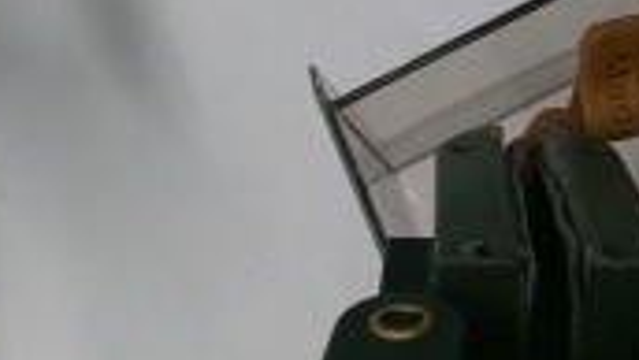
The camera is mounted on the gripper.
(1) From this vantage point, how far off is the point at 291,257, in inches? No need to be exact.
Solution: Maybe 9 in.
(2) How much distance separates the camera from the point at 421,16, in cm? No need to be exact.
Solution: Maybe 23 cm.
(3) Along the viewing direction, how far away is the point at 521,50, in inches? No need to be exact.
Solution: Roughly 4 in from the viewpoint.
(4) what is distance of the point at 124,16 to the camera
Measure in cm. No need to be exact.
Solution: Around 27 cm.
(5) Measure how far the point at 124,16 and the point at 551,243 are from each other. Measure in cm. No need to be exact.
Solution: About 21 cm apart.
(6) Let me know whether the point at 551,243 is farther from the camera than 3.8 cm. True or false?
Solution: True.
